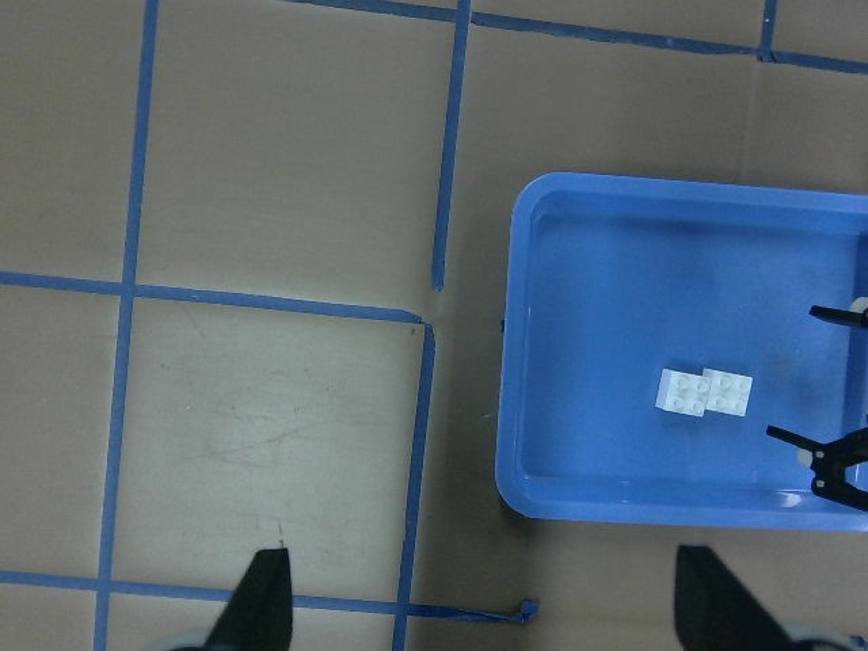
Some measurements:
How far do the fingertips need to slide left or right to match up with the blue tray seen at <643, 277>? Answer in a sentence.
The lateral shift required before the jaws line up with the blue tray seen at <643, 277> is 15.5 centimetres to the right.
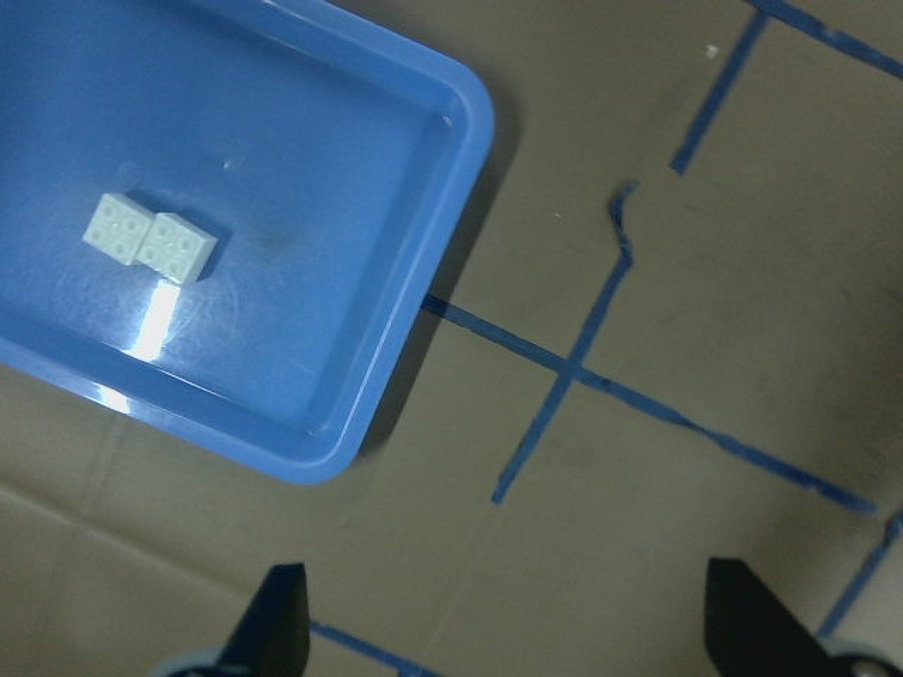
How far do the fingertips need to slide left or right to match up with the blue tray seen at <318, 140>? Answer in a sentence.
The lateral shift required before the jaws line up with the blue tray seen at <318, 140> is 9.5 centimetres to the left.
